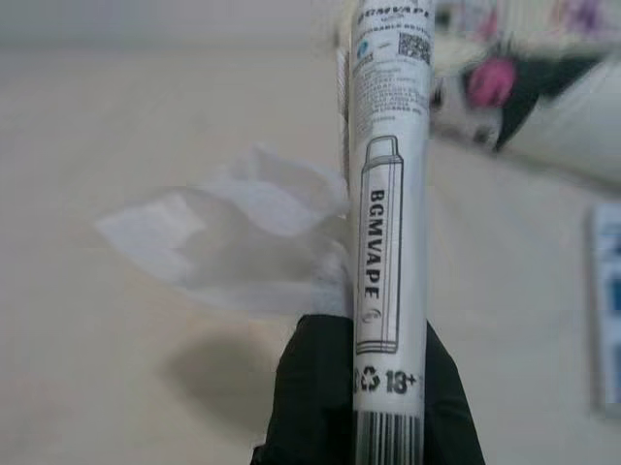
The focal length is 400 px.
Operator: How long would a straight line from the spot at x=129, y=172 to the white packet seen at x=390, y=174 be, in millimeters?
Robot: Approximately 338 millimeters.
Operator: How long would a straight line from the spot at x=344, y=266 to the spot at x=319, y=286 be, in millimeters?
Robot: Approximately 7 millimeters.
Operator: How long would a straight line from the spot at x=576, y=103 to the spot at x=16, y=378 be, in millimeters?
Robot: Approximately 436 millimeters.
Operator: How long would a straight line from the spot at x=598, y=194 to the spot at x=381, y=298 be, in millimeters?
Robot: Approximately 339 millimeters.
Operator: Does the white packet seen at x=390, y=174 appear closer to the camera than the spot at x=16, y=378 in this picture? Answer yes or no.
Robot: Yes.
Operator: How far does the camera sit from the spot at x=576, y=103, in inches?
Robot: About 13.0 inches.
